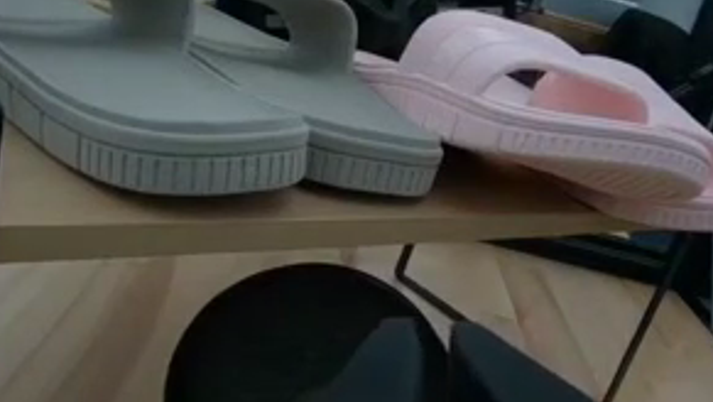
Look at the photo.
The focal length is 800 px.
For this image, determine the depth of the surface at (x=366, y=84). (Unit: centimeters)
38.0
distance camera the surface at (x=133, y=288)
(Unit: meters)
0.525
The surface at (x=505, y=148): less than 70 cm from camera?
Yep
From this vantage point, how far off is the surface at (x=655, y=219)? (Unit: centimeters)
33.8
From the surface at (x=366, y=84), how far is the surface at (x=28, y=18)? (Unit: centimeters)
15.5
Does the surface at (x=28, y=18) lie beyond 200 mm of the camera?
Yep
